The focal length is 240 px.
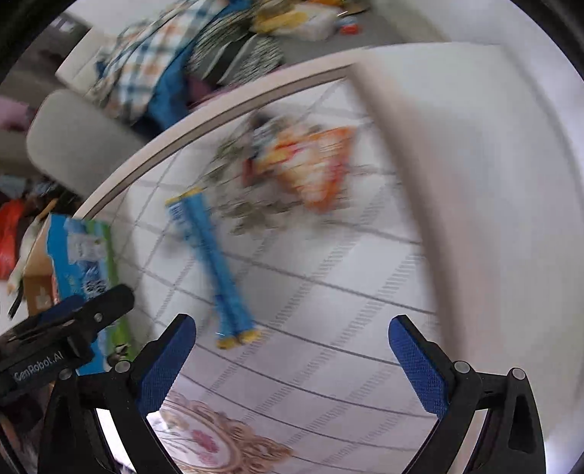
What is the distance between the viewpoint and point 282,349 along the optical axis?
220 mm

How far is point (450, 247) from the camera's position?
0.19 m

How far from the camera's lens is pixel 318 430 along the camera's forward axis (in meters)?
0.20

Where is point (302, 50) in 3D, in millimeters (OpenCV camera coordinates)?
(35, -594, 573)

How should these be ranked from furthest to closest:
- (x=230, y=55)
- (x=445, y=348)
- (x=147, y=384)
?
(x=230, y=55)
(x=445, y=348)
(x=147, y=384)

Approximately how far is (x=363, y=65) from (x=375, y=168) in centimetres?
14.5

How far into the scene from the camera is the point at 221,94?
71.6 cm

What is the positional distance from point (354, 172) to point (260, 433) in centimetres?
32.4

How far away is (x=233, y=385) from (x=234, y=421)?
6.1 cm

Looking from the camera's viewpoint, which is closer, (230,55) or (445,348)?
(445,348)

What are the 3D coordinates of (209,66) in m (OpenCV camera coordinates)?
(-0.262, -0.559, 0.581)

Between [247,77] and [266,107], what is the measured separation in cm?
58.8

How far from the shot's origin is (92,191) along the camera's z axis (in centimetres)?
74.0

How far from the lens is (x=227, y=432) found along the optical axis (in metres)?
0.23

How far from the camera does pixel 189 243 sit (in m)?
0.25

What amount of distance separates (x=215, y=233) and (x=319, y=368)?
0.586ft

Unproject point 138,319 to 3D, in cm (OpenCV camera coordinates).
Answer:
(-22.1, 11.6, 27.0)

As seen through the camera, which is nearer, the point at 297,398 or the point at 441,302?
the point at 441,302

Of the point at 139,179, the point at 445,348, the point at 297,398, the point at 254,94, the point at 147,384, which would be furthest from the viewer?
the point at 139,179

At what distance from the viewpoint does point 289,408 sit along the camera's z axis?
21.2cm

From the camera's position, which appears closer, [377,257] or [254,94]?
[377,257]

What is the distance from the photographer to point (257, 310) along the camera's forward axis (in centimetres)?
22.9

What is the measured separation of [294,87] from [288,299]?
0.24 metres
